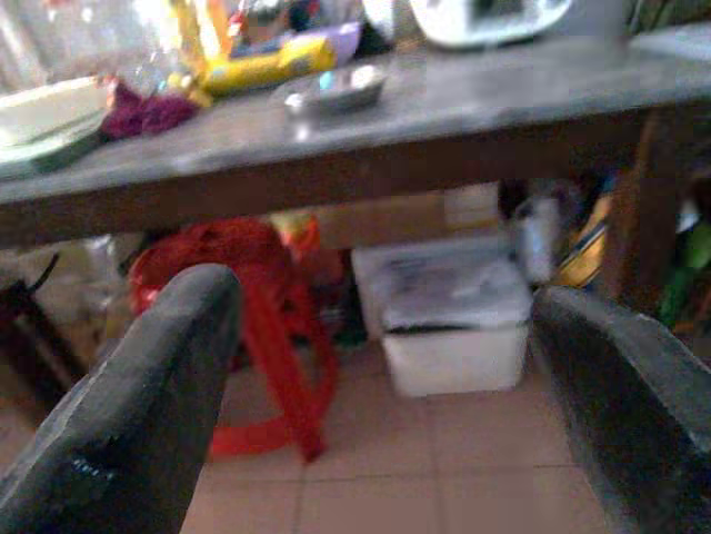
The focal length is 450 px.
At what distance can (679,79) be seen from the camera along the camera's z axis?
0.464 meters

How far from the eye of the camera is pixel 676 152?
50.6cm

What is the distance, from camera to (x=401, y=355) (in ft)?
3.176

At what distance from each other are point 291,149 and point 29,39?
959mm

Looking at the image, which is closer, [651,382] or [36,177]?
[651,382]

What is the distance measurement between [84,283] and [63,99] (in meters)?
0.537

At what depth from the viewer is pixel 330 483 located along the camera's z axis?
3.004 ft

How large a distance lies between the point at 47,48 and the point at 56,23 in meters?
0.065

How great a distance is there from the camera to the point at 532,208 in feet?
3.496

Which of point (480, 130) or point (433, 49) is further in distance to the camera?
point (433, 49)

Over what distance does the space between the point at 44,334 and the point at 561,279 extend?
116.6 centimetres

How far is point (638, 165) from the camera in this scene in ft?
1.716

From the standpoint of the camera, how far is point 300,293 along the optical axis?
101.0cm

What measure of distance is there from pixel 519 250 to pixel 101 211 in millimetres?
825

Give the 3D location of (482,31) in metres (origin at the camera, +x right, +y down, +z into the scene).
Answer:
(0.211, -0.404, 0.766)

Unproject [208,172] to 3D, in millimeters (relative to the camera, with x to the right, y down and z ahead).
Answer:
(-180, -113, 535)

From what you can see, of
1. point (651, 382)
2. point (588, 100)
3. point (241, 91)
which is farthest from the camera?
point (241, 91)

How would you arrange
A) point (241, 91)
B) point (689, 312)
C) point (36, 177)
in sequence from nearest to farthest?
point (36, 177)
point (241, 91)
point (689, 312)

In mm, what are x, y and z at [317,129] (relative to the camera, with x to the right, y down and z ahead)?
(-48, -156, 509)

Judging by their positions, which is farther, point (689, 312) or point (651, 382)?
point (689, 312)

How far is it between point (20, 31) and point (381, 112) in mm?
995

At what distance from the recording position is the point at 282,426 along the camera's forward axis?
2.935 feet

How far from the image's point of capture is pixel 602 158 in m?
0.520
